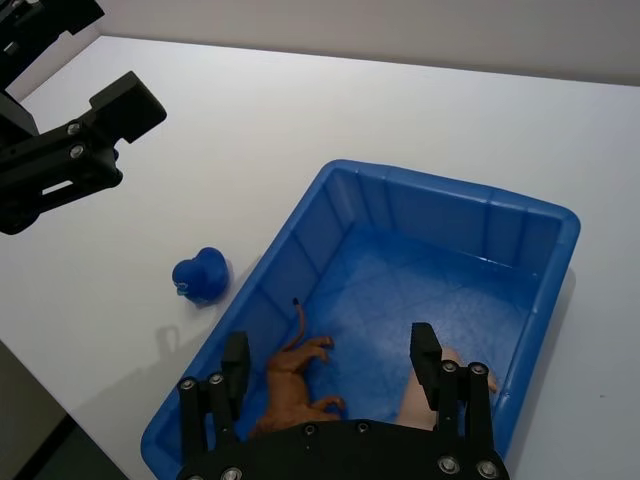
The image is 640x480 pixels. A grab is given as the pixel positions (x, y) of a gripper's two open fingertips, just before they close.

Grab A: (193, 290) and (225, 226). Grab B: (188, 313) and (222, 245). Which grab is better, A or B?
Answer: B

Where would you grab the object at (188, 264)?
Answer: [[175, 303], [238, 257]]

